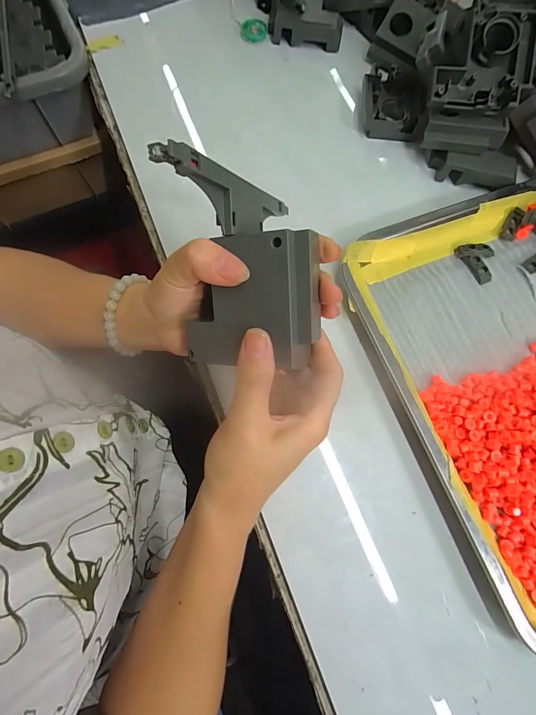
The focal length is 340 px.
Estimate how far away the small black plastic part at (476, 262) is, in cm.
32.2
